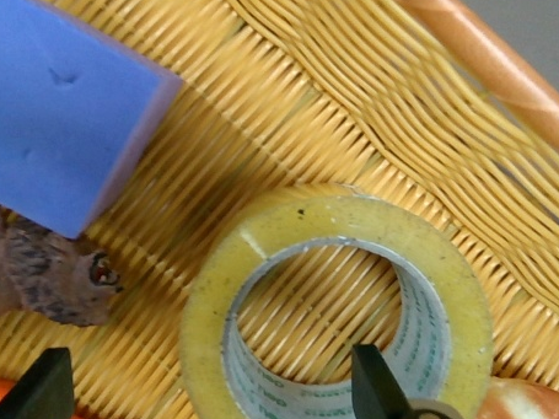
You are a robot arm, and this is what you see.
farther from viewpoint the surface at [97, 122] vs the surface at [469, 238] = surface at [469, 238]
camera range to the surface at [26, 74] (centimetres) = 13.8
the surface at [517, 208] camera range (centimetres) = 18.7
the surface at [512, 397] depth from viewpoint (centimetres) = 20.3
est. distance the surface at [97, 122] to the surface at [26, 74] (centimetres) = 2.6
